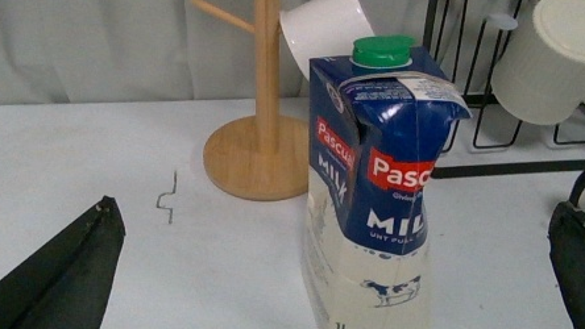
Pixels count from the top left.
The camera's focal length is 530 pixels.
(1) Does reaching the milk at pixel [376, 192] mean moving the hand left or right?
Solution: right
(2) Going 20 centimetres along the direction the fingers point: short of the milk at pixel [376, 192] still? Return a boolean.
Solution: false
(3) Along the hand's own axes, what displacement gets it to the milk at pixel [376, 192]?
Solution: 3.9 centimetres to the right, then 9.9 centimetres down, then 12.0 centimetres forward
